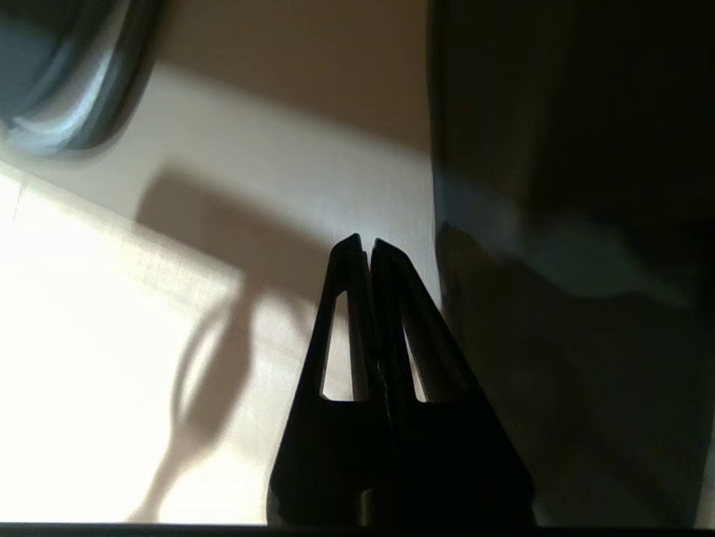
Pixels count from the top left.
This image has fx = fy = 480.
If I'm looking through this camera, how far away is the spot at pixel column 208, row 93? 19.1 cm
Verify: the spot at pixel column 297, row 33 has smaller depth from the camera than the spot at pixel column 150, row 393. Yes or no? yes
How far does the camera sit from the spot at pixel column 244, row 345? 27.9 cm
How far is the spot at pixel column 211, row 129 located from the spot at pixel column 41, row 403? 25.5 cm
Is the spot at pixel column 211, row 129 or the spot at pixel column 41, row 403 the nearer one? the spot at pixel column 211, row 129
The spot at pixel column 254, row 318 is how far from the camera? 27.5 cm
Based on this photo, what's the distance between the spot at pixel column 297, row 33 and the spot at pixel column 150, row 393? 23.1 cm
